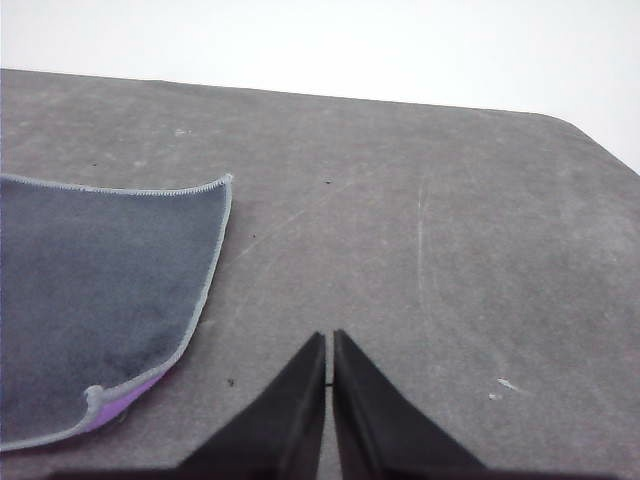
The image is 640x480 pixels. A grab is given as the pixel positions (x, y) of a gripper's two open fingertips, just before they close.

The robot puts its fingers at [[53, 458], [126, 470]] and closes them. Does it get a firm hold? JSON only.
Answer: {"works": false, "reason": "slips"}

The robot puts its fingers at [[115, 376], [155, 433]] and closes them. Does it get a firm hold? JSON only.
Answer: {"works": true}

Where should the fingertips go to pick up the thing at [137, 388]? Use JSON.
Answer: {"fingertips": [[116, 383], [157, 423]]}

